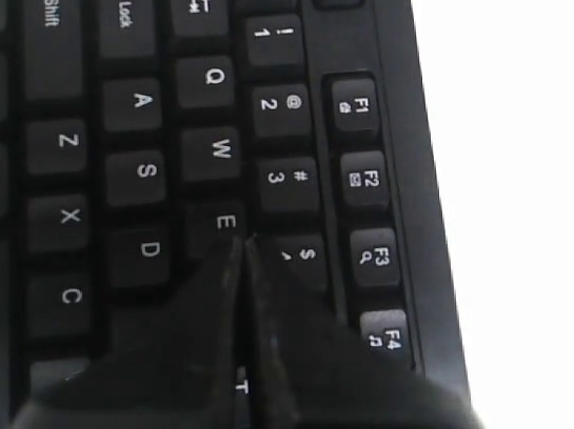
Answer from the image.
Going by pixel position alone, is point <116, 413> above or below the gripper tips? below
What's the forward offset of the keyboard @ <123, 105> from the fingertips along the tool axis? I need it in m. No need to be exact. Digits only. 0.03
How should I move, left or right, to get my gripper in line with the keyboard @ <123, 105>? left
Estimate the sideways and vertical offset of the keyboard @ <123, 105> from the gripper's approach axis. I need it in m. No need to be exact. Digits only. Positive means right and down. [-0.03, -0.04]
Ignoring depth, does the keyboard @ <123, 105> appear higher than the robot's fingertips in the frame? yes
